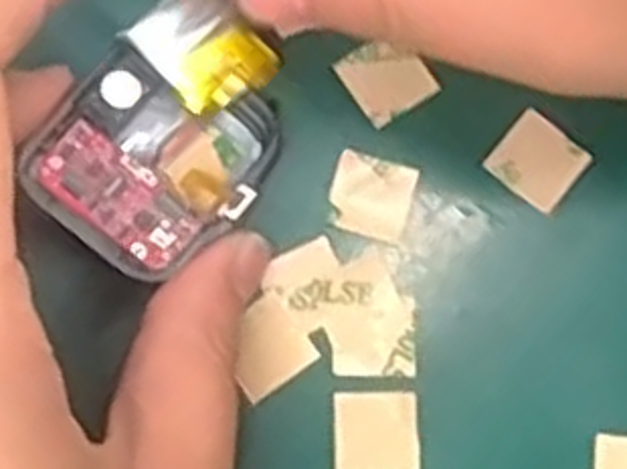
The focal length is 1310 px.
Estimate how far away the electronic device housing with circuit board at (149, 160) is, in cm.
23.9
